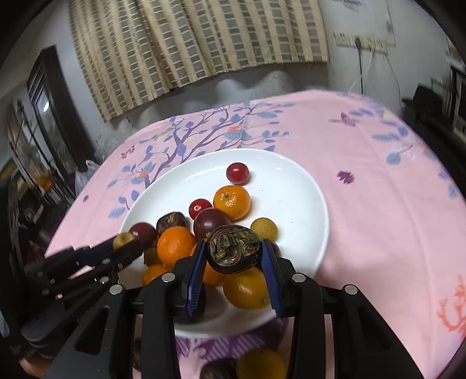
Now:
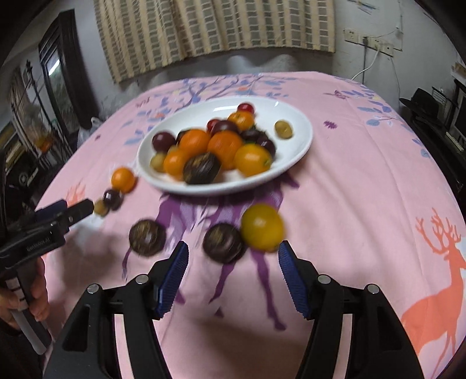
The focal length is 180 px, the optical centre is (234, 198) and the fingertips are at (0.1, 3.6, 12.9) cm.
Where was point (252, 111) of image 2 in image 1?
[246, 173]
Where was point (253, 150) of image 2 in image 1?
[248, 281]
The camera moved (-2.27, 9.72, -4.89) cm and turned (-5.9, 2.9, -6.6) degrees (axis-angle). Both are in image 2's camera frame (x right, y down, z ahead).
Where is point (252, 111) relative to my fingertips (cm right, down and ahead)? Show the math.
In image 1: (246, 173)
Lens distortion: too large to triangulate
Depth ≈ 28.9 cm
Right of the camera ≈ 3.3 cm
Down from the camera ≈ -15.4 cm
From the fingertips = (right, down, depth) − fingertips = (3.3, -15.4, 28.9) − (0.1, 3.6, 12.9) = (3.2, -19.0, 16.0) cm
Between the fingers? no
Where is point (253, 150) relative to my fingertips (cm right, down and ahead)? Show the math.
In image 1: (248, 281)
Lens distortion: small
Without the rotation = (248, 281) rotated by (5.9, -2.9, 6.6) degrees = (230, 260)
Disparity in y = 260 − 150 = 110 px
Pixels from centre = 260 − 198 = 62 px
Depth = (focal length × move down − pixels from centre × move ahead) / disparity = (180 × 9.72 − 62 × (-4.89)) / 110 = (1749.6 − (-303.18)) / 110 = 2052.78 / 110 = 18.7 cm
Right of the camera = (x − centre x) × depth / focal length = (253 − 234) × 18.7 / 180 = 2.0 cm
Down from the camera = (y − centre y) × depth / focal length = (150 − 198) × 18.7 / 180 = -5.0 cm
From the fingertips = (right, down, depth) − fingertips = (2.0, -5.0, 18.7) − (0.1, 3.6, 12.9) = (1.9, -8.6, 5.8) cm
Between the fingers? no
